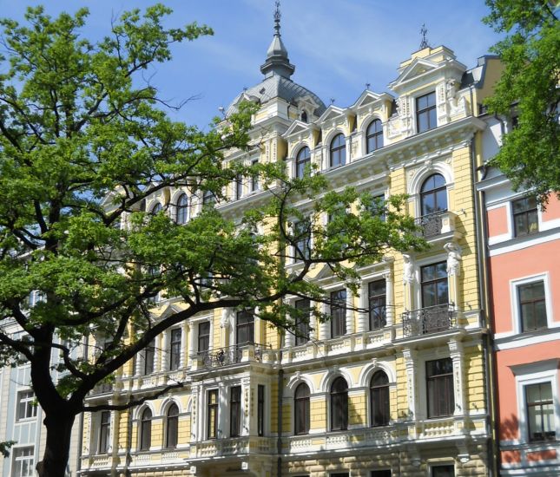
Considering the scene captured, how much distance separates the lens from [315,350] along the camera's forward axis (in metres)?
34.1

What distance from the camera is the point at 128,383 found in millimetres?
41969

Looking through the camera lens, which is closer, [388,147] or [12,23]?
[12,23]

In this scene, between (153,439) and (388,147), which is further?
(153,439)

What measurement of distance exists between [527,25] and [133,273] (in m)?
12.0

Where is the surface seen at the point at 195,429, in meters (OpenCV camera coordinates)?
(-3.57, 8.11, 36.31)

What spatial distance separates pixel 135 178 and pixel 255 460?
49.7 feet

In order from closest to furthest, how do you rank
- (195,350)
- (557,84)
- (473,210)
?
(557,84) < (473,210) < (195,350)

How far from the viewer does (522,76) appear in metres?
18.8

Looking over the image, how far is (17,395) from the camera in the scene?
162 feet

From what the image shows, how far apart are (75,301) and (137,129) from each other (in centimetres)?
515

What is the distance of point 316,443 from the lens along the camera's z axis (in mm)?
32781

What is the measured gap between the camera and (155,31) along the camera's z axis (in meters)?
24.8

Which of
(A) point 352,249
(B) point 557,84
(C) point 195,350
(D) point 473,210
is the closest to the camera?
(B) point 557,84

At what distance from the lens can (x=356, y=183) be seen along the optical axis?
113 ft

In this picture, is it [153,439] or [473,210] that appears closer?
[473,210]

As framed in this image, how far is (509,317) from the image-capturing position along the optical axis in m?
28.3

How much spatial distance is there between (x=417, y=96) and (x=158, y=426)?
1920 centimetres

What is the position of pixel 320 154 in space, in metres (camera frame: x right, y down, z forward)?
(1.73, -3.56, 36.44)

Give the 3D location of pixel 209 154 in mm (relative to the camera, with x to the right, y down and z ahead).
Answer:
(-1935, -2306, 23594)

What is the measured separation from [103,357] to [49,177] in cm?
514

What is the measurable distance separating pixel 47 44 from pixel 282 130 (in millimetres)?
15876

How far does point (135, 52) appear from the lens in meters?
24.9
